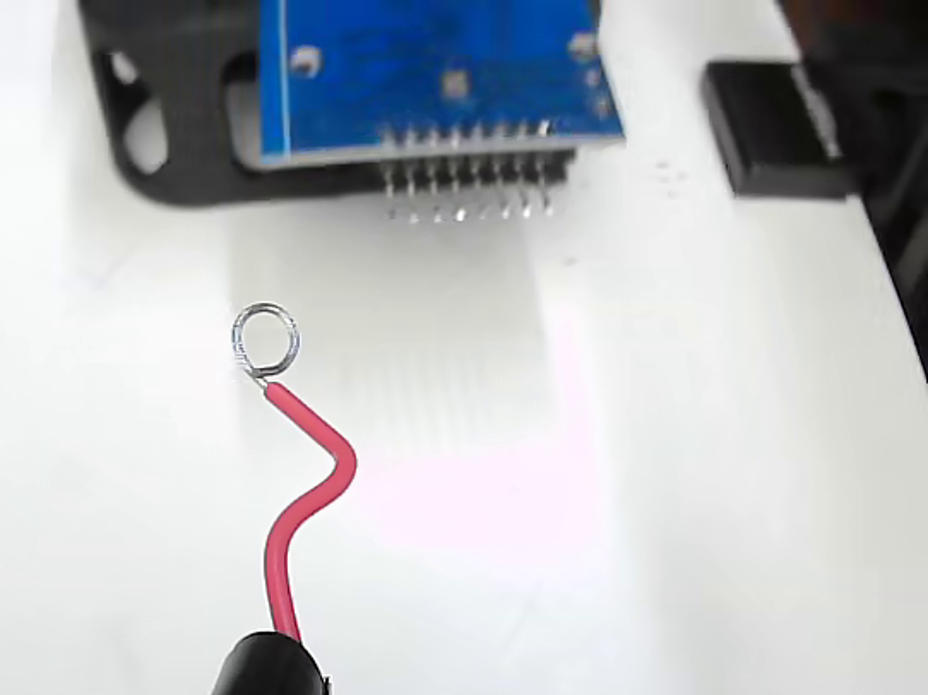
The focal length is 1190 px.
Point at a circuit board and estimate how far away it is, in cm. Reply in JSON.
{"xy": [370, 81], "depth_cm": 27.6}
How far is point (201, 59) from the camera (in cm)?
30.3
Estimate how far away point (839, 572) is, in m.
0.300
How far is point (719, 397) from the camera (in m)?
0.326
